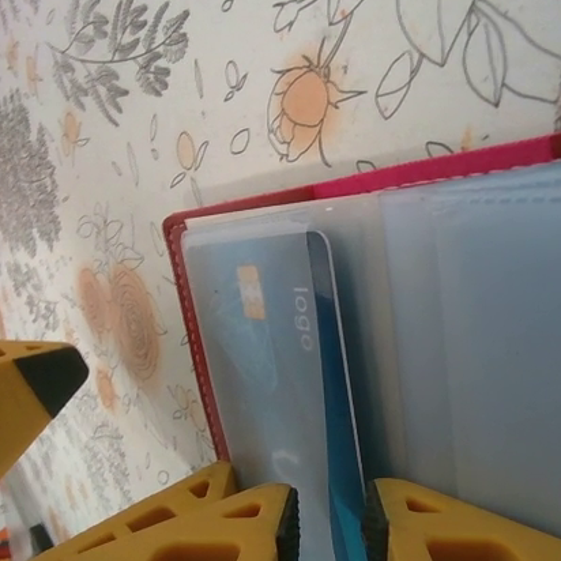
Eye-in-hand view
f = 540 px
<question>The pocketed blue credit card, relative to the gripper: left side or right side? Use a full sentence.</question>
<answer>Measured against the claw, the pocketed blue credit card lies left.</answer>
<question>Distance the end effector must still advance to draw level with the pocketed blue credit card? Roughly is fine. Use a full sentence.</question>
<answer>In the pointing direction, the distance still to close between the jaws and the pocketed blue credit card is 24 millimetres.</answer>
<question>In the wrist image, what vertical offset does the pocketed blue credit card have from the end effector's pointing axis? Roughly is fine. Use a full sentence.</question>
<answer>In the gripper's frame, the pocketed blue credit card sits relative to its pointing line, up or down, at 30 millimetres up.</answer>
